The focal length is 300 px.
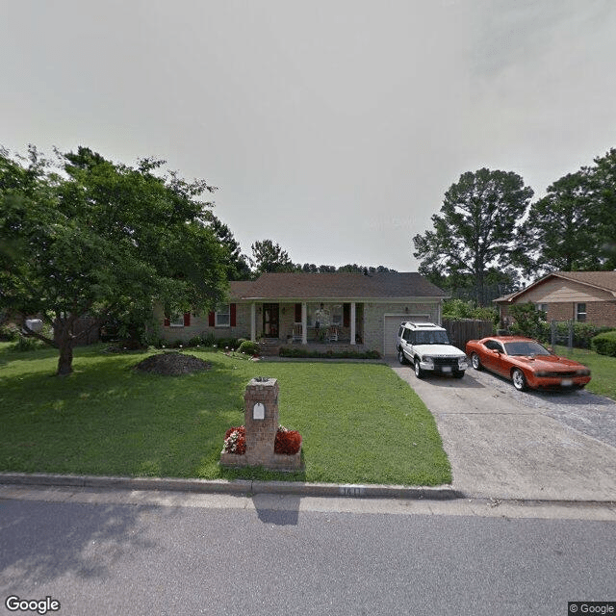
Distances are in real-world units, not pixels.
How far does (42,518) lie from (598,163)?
48615 mm

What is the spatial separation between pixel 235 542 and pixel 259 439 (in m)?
1.37

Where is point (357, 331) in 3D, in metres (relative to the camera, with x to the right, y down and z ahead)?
(2.90, 1.38, 17.70)

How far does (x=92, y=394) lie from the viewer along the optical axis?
7902 mm

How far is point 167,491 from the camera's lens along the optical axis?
4.02m

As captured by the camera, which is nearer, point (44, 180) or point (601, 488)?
point (601, 488)

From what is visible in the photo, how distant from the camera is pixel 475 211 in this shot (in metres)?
38.2

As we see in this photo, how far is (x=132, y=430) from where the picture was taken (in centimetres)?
562

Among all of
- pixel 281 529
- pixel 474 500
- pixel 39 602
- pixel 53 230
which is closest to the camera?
pixel 39 602

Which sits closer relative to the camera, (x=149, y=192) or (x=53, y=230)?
(x=53, y=230)

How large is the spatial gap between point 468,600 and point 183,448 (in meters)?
4.16

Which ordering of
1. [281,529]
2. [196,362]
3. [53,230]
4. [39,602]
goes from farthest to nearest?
1. [196,362]
2. [53,230]
3. [281,529]
4. [39,602]

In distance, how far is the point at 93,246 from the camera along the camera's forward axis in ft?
21.8

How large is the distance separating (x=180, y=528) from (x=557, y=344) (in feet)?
70.4

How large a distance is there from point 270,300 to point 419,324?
7120 mm

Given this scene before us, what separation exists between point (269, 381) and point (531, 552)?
349 cm

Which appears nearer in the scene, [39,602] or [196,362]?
[39,602]

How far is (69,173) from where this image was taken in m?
8.77

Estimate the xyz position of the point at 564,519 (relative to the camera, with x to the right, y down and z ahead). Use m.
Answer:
(3.00, 2.47, 3.53)

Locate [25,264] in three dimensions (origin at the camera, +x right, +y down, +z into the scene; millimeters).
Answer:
(-6484, -1005, 6941)

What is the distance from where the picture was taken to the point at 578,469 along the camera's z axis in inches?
181

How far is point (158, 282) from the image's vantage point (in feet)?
26.0

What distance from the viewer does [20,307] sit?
8.63 meters
